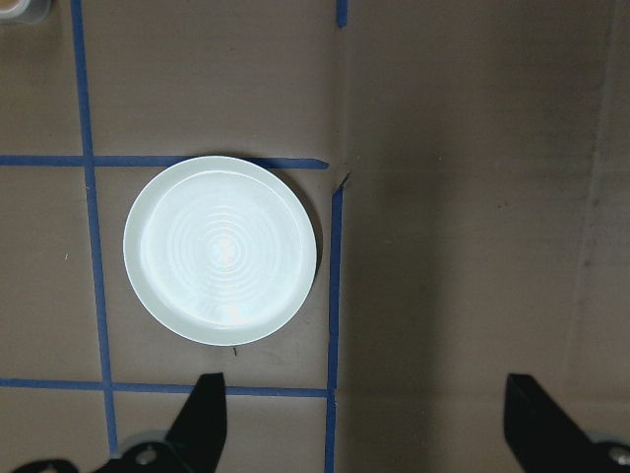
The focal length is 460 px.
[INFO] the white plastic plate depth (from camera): 444 mm.
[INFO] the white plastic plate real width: 184 mm.
